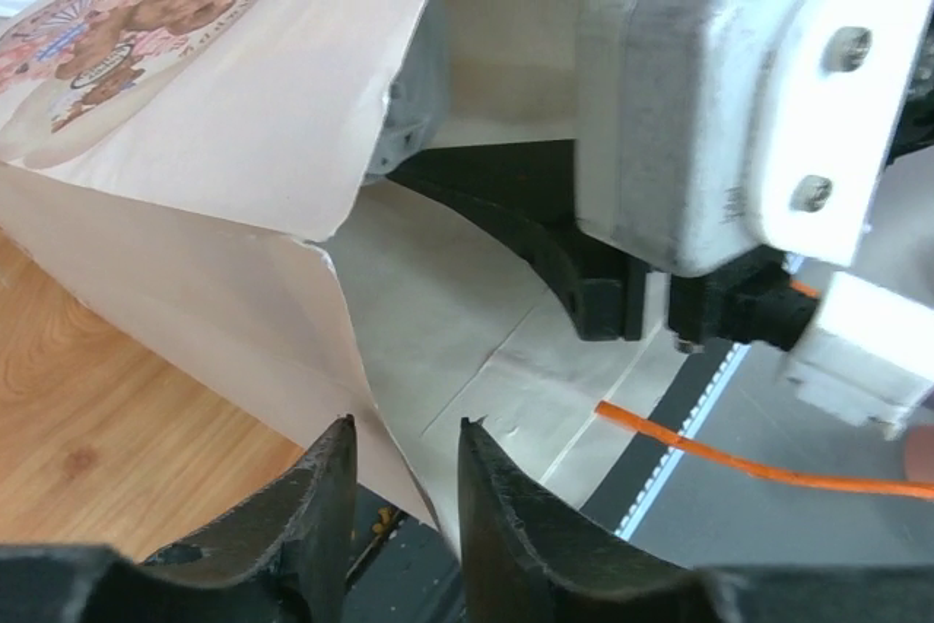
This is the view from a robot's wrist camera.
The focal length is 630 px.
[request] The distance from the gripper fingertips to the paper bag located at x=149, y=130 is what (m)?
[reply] 0.086 metres
